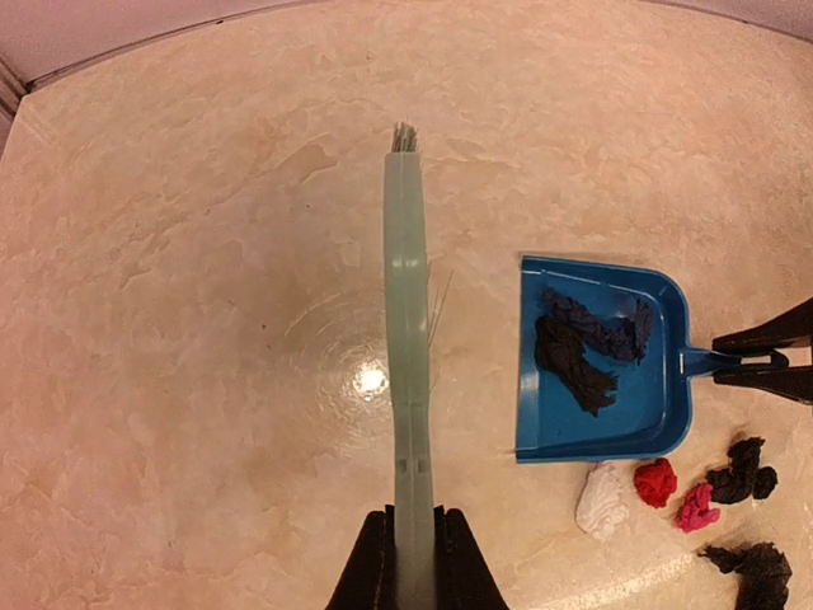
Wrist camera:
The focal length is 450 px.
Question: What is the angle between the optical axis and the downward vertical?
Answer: 16 deg

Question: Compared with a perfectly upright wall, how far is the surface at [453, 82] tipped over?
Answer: 90 deg

